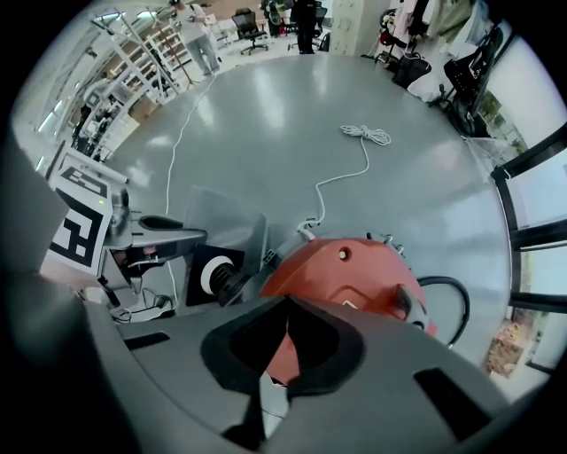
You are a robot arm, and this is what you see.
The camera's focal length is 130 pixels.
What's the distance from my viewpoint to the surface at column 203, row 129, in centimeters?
71.0 centimeters

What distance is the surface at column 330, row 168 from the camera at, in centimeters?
57.8 centimeters

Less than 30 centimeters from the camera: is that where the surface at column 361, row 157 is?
No

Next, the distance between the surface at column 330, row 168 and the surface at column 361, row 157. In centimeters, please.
18.4 centimeters

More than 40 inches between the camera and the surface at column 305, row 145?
No

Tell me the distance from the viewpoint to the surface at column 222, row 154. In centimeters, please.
64.4 centimeters

